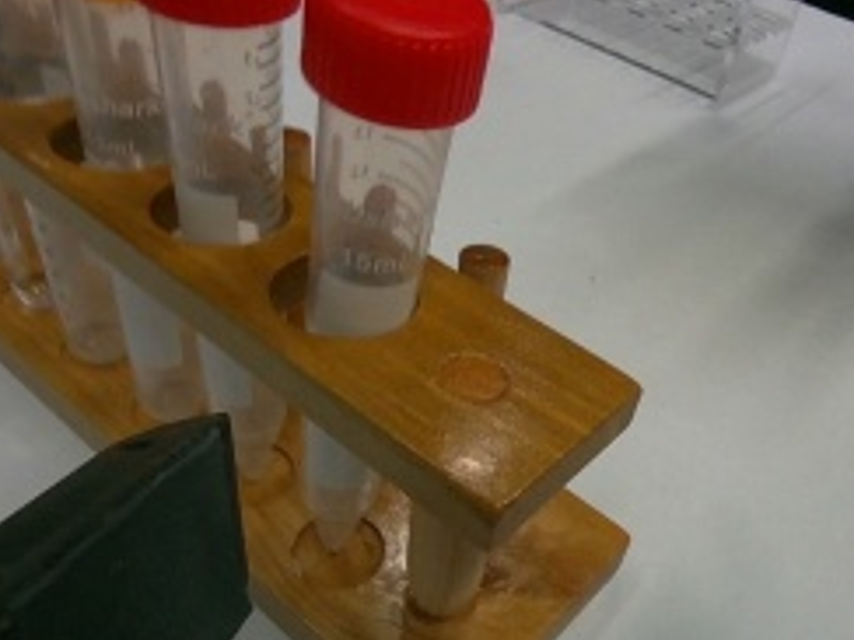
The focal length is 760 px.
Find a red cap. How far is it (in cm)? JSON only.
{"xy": [397, 50], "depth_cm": 8.0}
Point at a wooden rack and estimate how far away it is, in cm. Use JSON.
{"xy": [477, 407], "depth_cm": 10.4}
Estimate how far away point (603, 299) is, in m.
0.271
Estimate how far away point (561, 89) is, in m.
0.394
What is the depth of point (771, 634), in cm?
18.5
